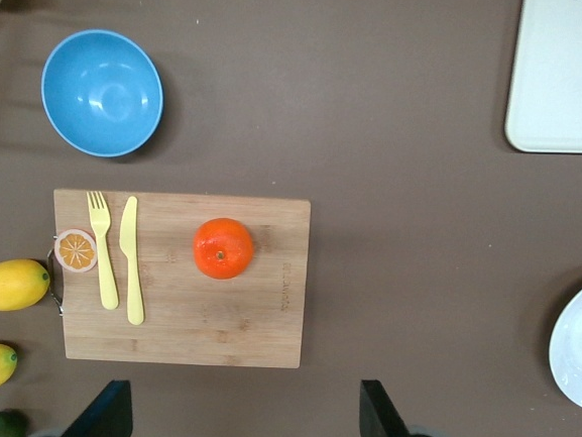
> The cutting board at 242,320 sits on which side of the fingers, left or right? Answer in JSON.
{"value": "left"}
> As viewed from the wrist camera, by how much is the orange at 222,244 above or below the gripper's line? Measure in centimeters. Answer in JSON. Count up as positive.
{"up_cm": 3.2}
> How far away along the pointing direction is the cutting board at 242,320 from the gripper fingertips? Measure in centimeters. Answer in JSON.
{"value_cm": 37.0}
